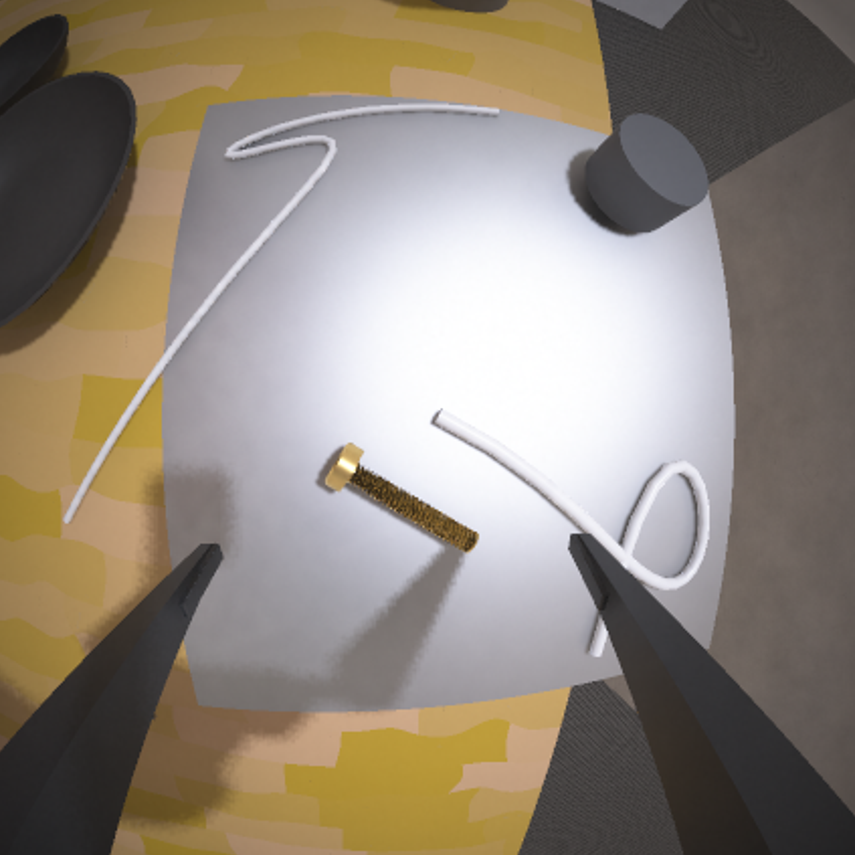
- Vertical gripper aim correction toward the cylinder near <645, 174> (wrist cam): Up
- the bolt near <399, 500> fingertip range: 4.3 cm
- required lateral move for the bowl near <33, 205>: Left
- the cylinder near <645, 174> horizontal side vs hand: Right
